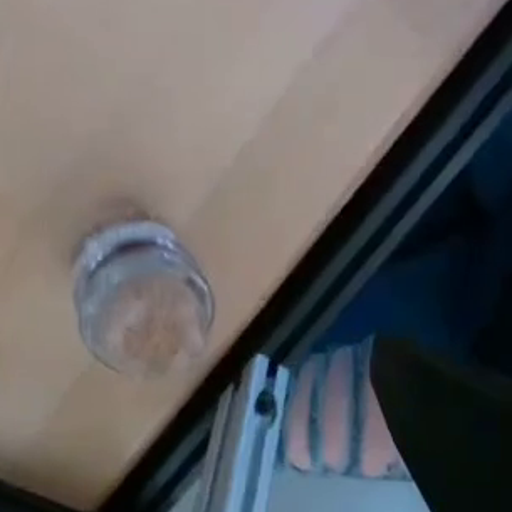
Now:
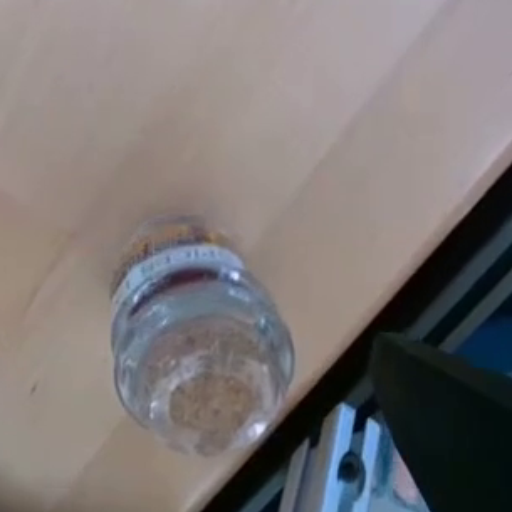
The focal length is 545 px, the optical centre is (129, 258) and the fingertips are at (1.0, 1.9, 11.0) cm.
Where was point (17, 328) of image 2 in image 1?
out of view
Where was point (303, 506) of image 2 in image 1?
[226, 445]
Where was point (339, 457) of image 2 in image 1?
[255, 397]
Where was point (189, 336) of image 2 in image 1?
[136, 290]
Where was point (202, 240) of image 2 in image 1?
[144, 219]
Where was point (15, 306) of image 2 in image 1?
out of view
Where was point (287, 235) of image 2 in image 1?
[210, 217]
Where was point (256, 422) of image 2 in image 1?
[186, 352]
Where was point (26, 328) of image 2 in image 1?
out of view
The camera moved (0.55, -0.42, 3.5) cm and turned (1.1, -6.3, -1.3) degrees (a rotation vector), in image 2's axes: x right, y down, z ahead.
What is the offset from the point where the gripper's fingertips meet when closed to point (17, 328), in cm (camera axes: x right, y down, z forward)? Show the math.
In image 1: out of view, so can't triangulate
Depth ≈ 16.9 cm
Right of the camera = (x - centre x) · depth / focal length = (17 - 129) · 16.9 / 545 = -3.5 cm
Down from the camera = (y - centre y) · depth / focal length = (328 - 258) · 16.9 / 545 = 2.2 cm
From the fingertips = (right, down, depth) - fingertips = (-3.5, 2.2, 16.9) - (1.0, 1.9, 11.0) = (-4.5, 0.3, 5.9) cm
Would the fingertips close on that exact spot? no
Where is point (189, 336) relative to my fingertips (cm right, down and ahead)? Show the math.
In image 1: (136, 290)
Lens distortion: small
Without the rotation = (136, 290) rotated by (-1.1, 6.3, 1.3) degrees = (195, 302)
Shift in y = 302 - 336 = -34 px
Pixels from centre = 302 - 258 = 44 px
Depth = (focal length · move down - pixels from centre · move ahead) / shift = (545 · (-0.42) - 44 · 3.5) / (-34) = (-228.9 - 154) / (-34) = -382.9 / (-34) = 11.3 cm
Right of the camera = (x - centre x) · depth / focal length = (189 - 129) · 11.3 / 545 = 1.2 cm
Down from the camera = (y - centre y) · depth / focal length = (336 - 258) · 11.3 / 545 = 1.6 cm
From the fingertips = (right, down, depth) - fingertips = (1.2, 1.6, 11.3) - (1.0, 1.9, 11.0) = (0.2, -0.3, 0.3) cm
Would the fingertips close on that exact spot? yes
